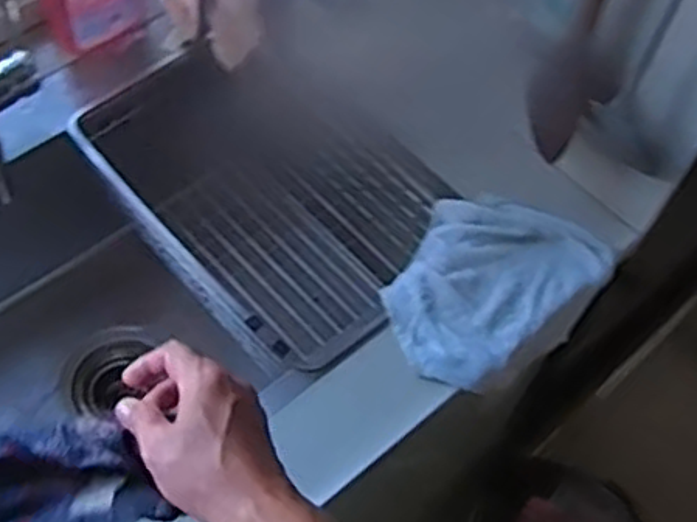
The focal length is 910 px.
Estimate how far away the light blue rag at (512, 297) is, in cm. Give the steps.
Endpoints: (540, 211), (433, 382)
Real size ≈ 18.8 cm
Apparent size = √((540 − 433)² + (382 − 211)²) = 202 px
Depth = focal length × real size / apparent size = 910 × 18.8 / 202 = 84.7 cm
